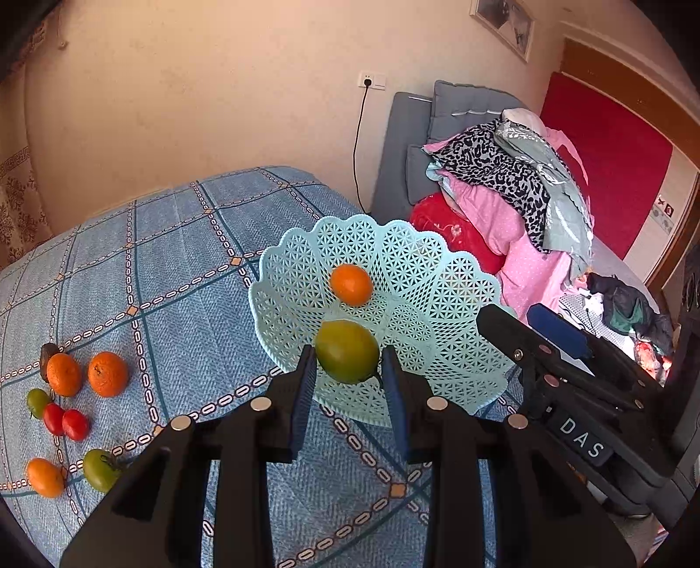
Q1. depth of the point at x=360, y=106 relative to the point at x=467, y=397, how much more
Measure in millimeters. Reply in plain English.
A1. The depth of the point at x=360, y=106 exceeds that of the point at x=467, y=397 by 972 mm.

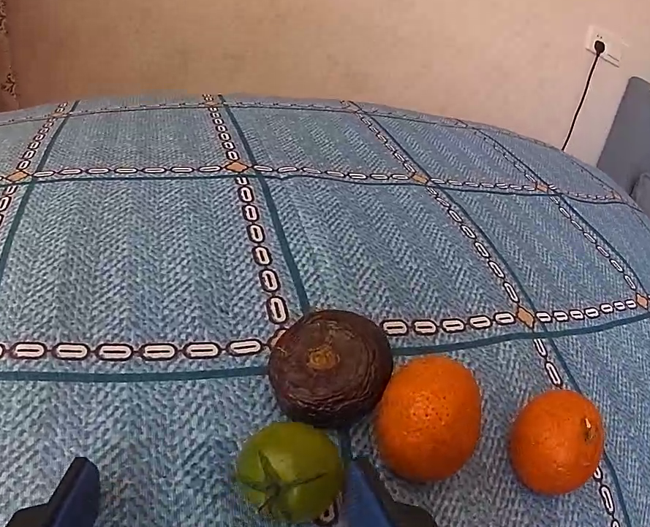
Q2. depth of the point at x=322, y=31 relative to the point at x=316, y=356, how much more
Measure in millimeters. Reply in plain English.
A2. The depth of the point at x=322, y=31 exceeds that of the point at x=316, y=356 by 798 mm.

